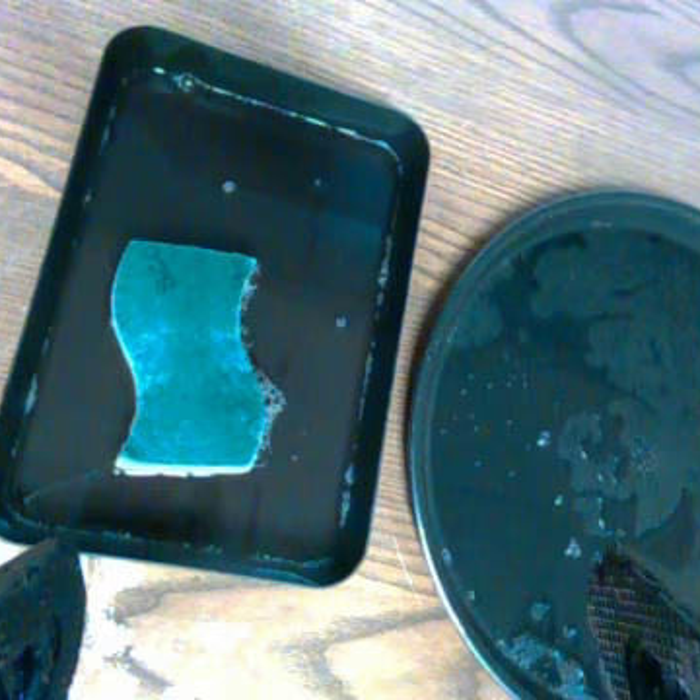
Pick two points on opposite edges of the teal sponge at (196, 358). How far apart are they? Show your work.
Actual size ≈ 11.7 cm
Opposite edges: (195, 247), (198, 476)
Size in the image = √((198 - 195)² + (476 - 247)²) = 229 px
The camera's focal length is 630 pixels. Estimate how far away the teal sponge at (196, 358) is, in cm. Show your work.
Depth = focal length × actual size / size in the image = 630 × 11.7 / 229 = 32.2 cm
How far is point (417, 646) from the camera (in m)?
0.363
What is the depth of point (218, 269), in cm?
33.0
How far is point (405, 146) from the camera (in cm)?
38.2
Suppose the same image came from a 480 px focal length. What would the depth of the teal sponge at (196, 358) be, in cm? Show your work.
Depth = focal length × actual size / size in the image = 480 × 11.7 / 229 = 24.5 cm
